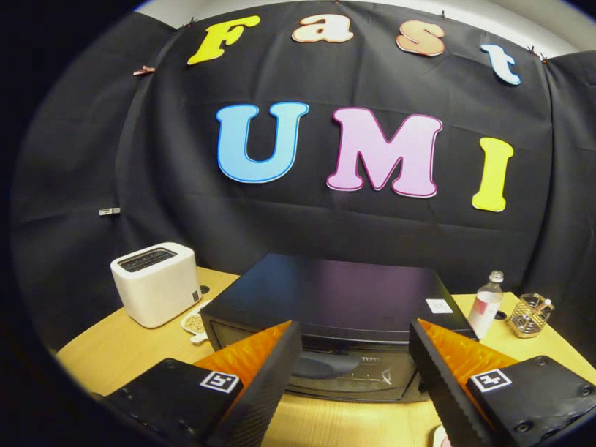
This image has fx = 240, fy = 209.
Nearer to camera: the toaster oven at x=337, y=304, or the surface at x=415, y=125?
the toaster oven at x=337, y=304
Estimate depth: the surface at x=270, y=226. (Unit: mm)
804mm
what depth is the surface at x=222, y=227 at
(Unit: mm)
811mm
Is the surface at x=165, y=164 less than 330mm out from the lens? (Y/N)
N
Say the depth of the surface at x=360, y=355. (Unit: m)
0.211m
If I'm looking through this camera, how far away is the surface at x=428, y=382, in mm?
76mm
